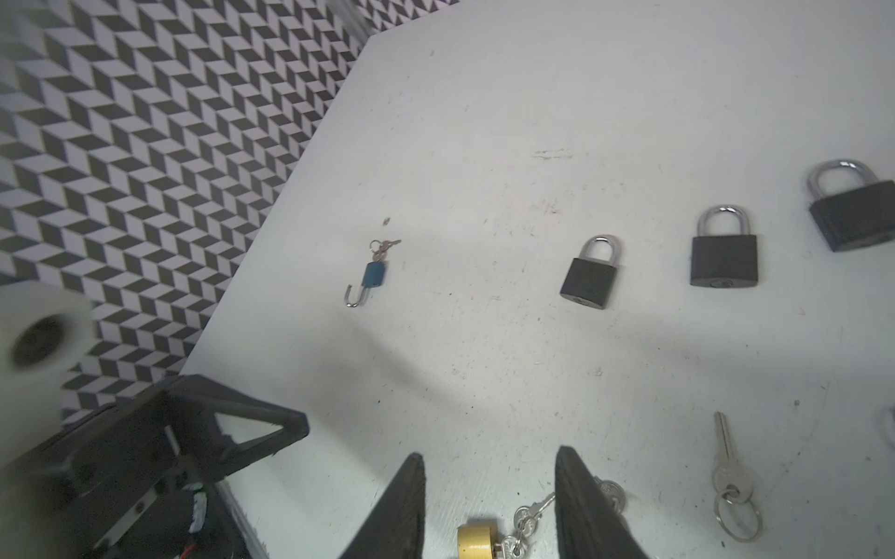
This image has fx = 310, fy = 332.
Input: Is the black padlock near <588, 278> narrow enough to be grasped by fingers that can open only to 0.08 m?
Output: Yep.
Input: To place the black padlock near <588, 278> at the dark padlock near <725, 255>, which direction across the image would it travel, left or right?
Output: Right.
